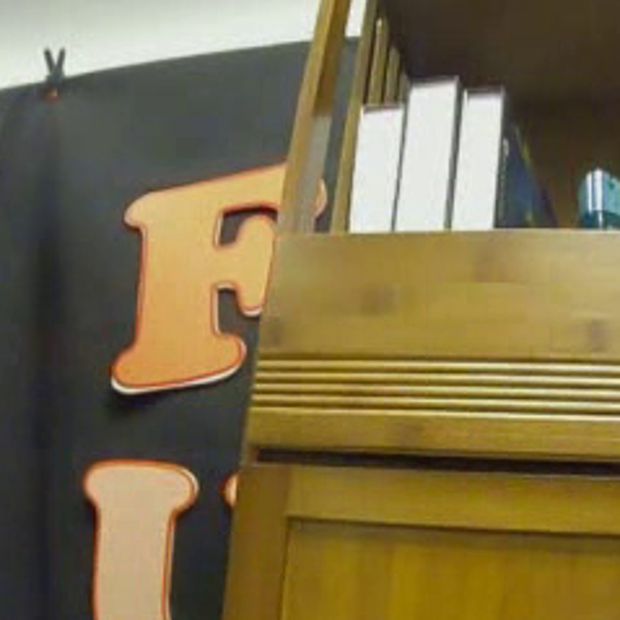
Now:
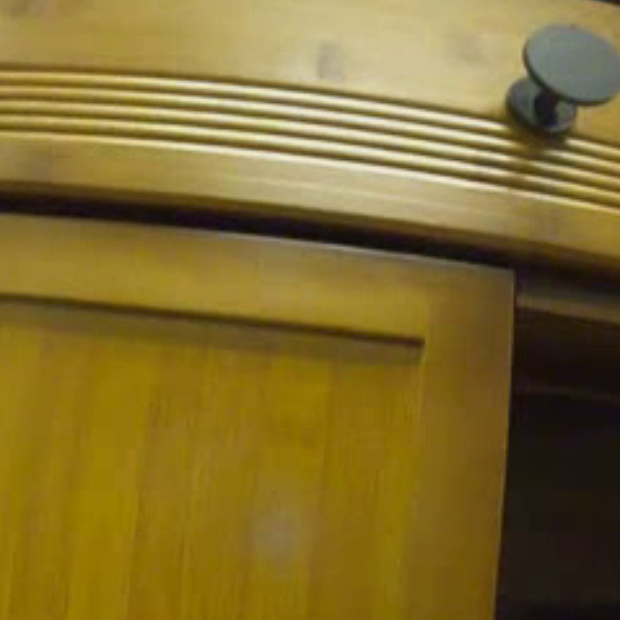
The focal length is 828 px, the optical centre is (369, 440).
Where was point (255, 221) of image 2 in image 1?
[561, 463]
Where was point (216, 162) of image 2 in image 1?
[530, 425]
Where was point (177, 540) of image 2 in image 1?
out of view
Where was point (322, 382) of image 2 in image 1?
[614, 572]
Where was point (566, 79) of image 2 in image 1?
out of view
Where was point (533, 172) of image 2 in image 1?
out of view
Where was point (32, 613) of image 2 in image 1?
out of view
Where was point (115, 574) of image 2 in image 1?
out of view
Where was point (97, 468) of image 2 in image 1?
out of view
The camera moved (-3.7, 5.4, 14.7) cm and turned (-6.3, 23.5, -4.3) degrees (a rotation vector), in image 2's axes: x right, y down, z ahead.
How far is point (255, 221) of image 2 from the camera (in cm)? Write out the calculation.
Match in image 1: (561, 463)
Lens distortion: too large to triangulate
Estimated depth ≈ 27.9 cm
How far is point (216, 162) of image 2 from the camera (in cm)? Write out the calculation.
Match in image 1: (530, 425)
Lens distortion: too large to triangulate
Estimated depth ≈ 27.0 cm
